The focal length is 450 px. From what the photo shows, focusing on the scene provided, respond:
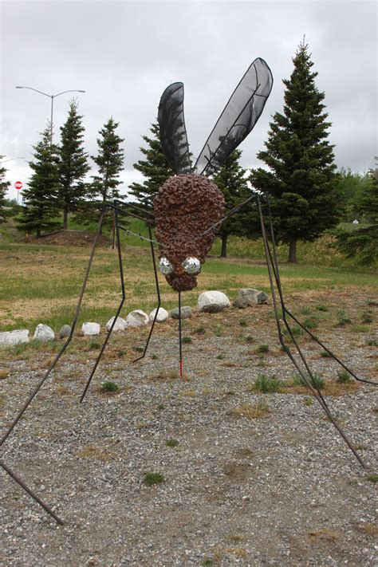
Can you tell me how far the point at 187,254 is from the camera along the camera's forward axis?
381cm

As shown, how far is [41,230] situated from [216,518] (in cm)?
2899

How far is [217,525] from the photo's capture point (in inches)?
107

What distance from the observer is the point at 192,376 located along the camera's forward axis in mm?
5758

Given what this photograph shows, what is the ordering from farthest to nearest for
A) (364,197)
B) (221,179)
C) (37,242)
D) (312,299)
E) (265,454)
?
(37,242) → (221,179) → (364,197) → (312,299) → (265,454)

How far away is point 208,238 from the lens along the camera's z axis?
13.1ft

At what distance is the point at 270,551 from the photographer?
8.14 ft

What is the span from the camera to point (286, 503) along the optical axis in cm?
295

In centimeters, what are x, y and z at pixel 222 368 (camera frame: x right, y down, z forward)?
(44, 114, 609)

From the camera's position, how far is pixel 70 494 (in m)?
3.13

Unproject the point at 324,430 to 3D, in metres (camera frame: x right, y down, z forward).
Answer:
(1.22, 1.31, 4.06)

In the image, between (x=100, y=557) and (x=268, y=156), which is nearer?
(x=100, y=557)

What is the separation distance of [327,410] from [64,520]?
1980 mm

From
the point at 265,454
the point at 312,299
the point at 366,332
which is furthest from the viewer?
the point at 312,299

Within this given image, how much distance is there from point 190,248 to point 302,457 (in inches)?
74.8

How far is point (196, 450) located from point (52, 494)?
1166 millimetres

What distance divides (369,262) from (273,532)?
18017 millimetres

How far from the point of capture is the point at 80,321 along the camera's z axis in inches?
359

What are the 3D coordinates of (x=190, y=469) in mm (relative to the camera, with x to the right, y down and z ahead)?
(15, 1401, 3424)

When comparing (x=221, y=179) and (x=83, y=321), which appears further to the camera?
(x=221, y=179)

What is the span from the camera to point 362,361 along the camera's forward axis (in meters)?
6.32

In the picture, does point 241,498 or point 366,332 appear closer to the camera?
point 241,498

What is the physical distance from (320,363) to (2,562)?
482cm
